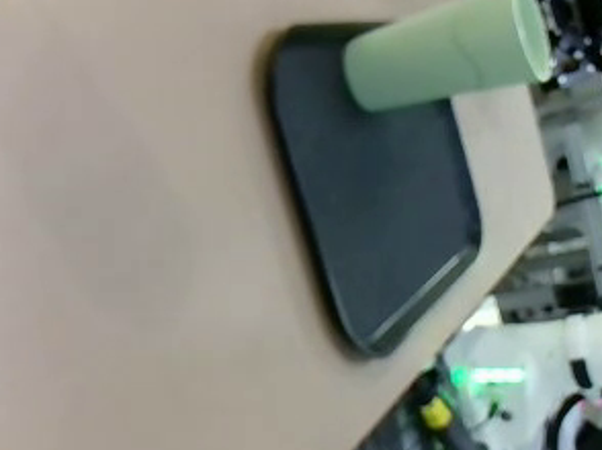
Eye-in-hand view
1. Depth of point (326, 164) from the viewer?
(1) 28 cm
(2) 115 cm
(3) 57 cm
(4) 234 cm
(3)
2. I'd like to know the distance between point (326, 164) and point (308, 95).
(1) 11 cm
(2) 3 cm
(3) 22 cm
(4) 6 cm
(4)
3. How far back from the lens is point (488, 285)?
(1) 126 cm
(2) 81 cm
(2)
4. Which sits in front relative to the camera, point (308, 95) or point (584, 13)?
(1) point (308, 95)
(2) point (584, 13)
(1)
5. Work out how far point (349, 113) is from the camera's viewpoint.
(1) 29 cm
(2) 130 cm
(3) 61 cm
(3)
